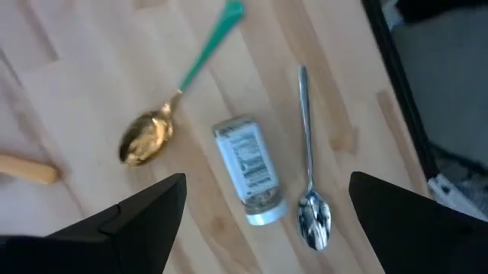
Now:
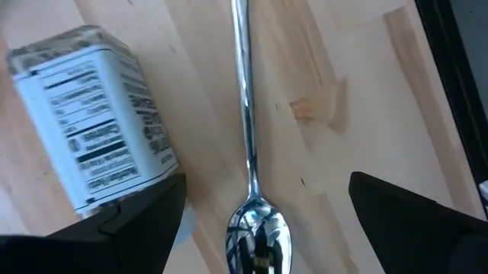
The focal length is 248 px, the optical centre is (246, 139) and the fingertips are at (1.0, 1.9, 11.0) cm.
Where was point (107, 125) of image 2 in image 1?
[257, 158]
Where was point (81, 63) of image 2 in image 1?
[248, 131]
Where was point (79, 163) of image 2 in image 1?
[244, 176]
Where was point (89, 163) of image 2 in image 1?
[249, 176]
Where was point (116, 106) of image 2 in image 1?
[261, 149]
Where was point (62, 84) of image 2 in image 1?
[239, 140]
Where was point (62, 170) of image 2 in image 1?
[235, 179]
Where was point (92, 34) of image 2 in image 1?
[250, 117]
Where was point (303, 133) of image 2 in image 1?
[335, 156]
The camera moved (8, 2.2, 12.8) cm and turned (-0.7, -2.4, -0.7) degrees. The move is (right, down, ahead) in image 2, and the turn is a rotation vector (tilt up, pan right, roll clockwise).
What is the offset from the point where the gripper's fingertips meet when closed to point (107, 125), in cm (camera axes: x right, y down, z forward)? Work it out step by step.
In image 1: (257, 158)
Lens distortion: small
With the camera's turn undone = (257, 158) rotated by (0.7, 2.4, 0.7) degrees = (267, 155)
Parallax in x = 267 − 107 = 160 px
Pixels from centre = 267 − 246 = 21 px
Depth = (focal length × move right − pixels from centre × move ahead) ÷ parallax = (248 × 8 − 21 × 12.8) ÷ 160 = (1984 − 268.8) ÷ 160 = 1715.2 ÷ 160 = 10.7 cm
Right of the camera = (x − centre x) × depth ÷ focal length = (107 − 246) × 10.7 ÷ 248 = -6.0 cm
Down from the camera = (y − centre y) × depth ÷ focal length = (125 − 139) × 10.7 ÷ 248 = -0.6 cm
From the fingertips = (right, down, depth) − fingertips = (-6.0, -0.6, 10.7) − (1.0, 1.9, 11.0) = (-7.0, -2.5, -0.3) cm
Between the fingers? no
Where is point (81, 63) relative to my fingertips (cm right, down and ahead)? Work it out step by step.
In image 1: (248, 131)
Lens distortion: small
With the camera's turn undone = (248, 131) rotated by (0.7, 2.4, 0.7) degrees = (259, 128)
Parallax in x = 259 − 81 = 178 px
Pixels from centre = 259 − 246 = 13 px
Depth = (focal length × move right − pixels from centre × move ahead) ÷ parallax = (248 × 8 − 13 × 12.8) ÷ 178 = (1984 − 166.4) ÷ 178 = 1817.6 ÷ 178 = 10.2 cm
Right of the camera = (x − centre x) × depth ÷ focal length = (81 − 246) × 10.2 ÷ 248 = -6.8 cm
Down from the camera = (y − centre y) × depth ÷ focal length = (63 − 139) × 10.2 ÷ 248 = -3.1 cm
From the fingertips = (right, down, depth) − fingertips = (-6.8, -3.1, 10.2) − (1.0, 1.9, 11.0) = (-7.8, -5.0, -0.8) cm
Between the fingers? no
